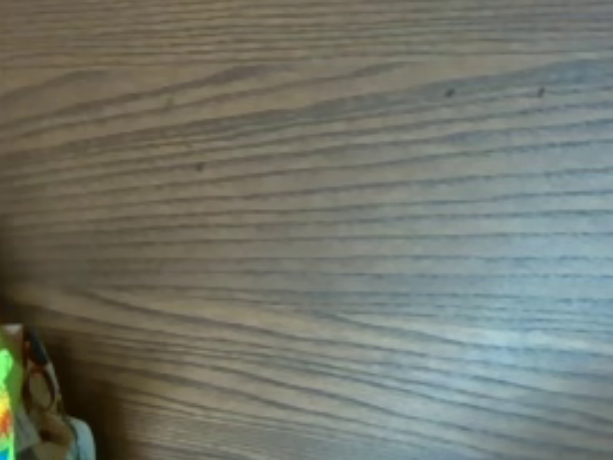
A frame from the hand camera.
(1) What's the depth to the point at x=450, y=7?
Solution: 348 mm
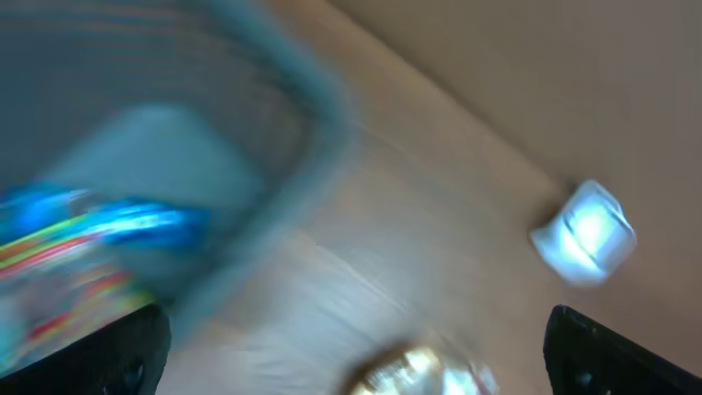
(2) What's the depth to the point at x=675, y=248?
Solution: 682 mm
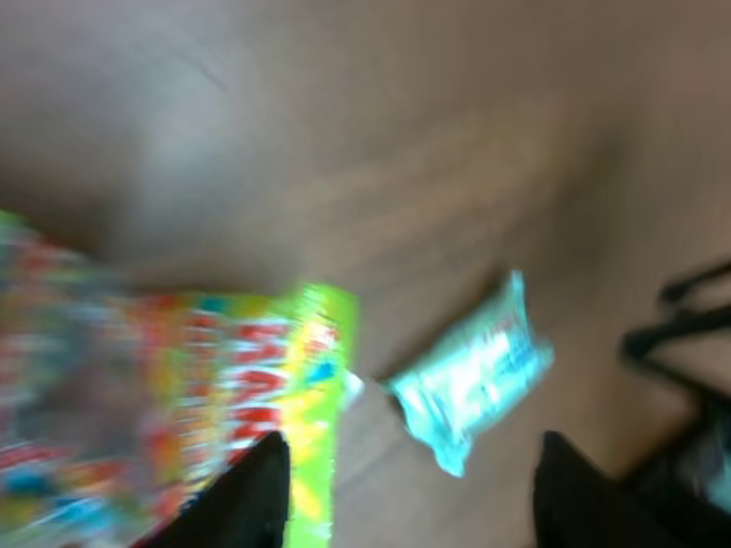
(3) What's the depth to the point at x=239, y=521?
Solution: 69 mm
